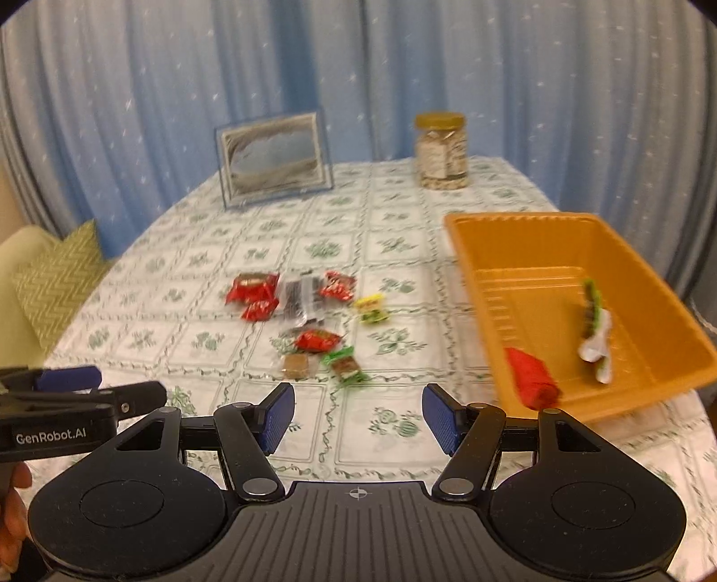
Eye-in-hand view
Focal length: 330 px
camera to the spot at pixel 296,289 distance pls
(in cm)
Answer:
36.4
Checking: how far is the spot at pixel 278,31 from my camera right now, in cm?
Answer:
62.3
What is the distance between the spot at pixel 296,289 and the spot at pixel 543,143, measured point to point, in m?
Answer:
0.862
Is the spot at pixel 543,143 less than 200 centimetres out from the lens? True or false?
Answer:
True
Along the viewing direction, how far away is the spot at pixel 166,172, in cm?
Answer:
87.9
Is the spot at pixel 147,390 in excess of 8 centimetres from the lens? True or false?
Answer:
True
